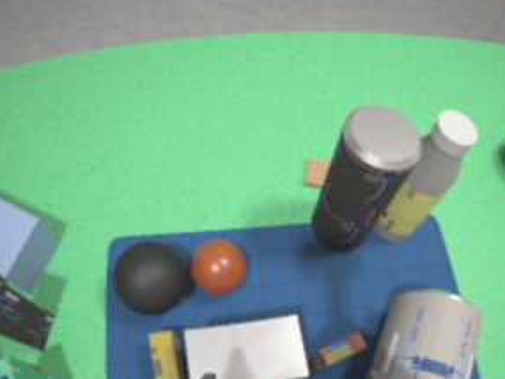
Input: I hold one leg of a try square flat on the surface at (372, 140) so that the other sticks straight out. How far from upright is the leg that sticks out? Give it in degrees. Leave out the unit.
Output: 0
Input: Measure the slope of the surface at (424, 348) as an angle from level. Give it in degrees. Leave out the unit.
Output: 26
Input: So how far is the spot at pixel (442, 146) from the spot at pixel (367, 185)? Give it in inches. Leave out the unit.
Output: 2.3
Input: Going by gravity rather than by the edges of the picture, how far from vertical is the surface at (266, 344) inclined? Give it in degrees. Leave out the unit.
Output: 90
